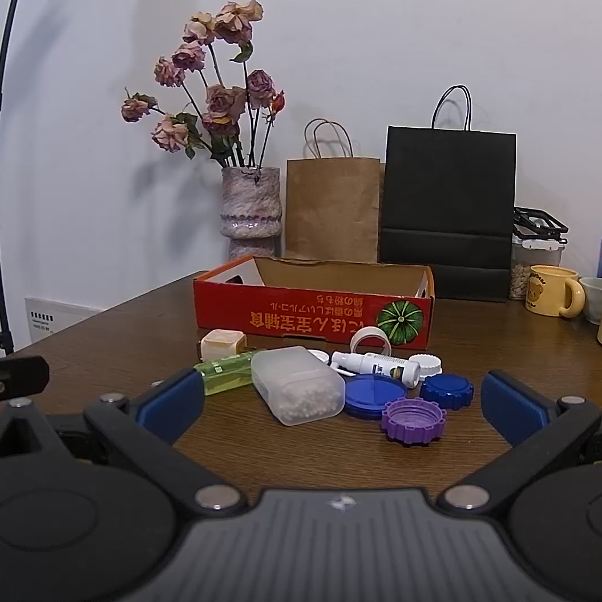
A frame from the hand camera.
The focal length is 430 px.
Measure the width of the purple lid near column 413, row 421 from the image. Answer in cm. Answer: Close to 5.3 cm.
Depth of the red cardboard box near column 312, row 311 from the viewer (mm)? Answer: About 547 mm.
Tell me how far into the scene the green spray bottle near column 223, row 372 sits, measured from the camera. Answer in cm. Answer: Somewhere near 39.3 cm.
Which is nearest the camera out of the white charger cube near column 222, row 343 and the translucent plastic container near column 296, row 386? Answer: Pretty sure it's the translucent plastic container.
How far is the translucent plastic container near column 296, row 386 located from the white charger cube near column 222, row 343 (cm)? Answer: roughly 14.1 cm
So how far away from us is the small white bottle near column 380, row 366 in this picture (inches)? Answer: 17.0 in or so.
